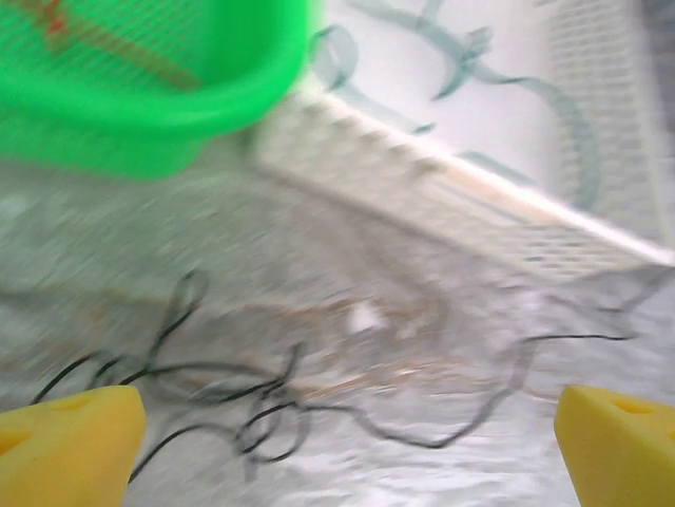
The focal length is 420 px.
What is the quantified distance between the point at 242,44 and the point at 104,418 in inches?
6.91

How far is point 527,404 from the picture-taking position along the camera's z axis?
25.6 cm

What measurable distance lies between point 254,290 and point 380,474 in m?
0.112

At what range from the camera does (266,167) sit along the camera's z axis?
0.785ft

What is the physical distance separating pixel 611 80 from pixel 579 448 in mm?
338

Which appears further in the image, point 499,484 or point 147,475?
point 499,484

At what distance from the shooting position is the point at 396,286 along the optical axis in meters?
0.249

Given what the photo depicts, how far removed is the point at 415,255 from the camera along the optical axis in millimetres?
263

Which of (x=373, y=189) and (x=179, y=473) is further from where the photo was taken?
(x=373, y=189)

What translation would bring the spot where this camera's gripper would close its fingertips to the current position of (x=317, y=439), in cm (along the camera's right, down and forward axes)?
(-1.3, 5.5, 10.7)

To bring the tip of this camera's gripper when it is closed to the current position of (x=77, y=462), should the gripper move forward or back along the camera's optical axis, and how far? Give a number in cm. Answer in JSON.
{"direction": "back", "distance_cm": 1.9}

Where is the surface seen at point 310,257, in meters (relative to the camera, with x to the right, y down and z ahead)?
(-0.018, 0.002, 0.234)

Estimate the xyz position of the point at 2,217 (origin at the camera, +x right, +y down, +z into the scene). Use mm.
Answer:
(-150, -16, 181)

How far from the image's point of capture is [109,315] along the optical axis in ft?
0.603

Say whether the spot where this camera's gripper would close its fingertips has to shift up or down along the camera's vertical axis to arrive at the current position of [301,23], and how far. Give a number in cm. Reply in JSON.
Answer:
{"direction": "up", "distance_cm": 12.3}

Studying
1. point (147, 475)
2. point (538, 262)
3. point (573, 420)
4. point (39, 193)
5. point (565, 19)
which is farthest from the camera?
point (565, 19)

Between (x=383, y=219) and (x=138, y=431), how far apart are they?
195mm

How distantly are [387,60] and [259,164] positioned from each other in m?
0.148

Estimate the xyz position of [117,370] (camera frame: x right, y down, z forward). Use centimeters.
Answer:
(-9.7, 5.0, 17.7)

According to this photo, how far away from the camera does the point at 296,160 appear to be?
224 millimetres

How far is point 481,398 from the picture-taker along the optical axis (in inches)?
9.61

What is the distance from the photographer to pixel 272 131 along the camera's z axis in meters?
0.205

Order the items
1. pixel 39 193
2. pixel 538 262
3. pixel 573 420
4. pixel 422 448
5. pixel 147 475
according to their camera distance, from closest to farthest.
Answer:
pixel 573 420 → pixel 147 475 → pixel 39 193 → pixel 422 448 → pixel 538 262

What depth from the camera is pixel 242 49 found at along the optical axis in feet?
0.637

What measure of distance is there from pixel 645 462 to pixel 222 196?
0.207 metres

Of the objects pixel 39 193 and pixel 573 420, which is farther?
pixel 39 193

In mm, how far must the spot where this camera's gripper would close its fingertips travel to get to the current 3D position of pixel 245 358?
119
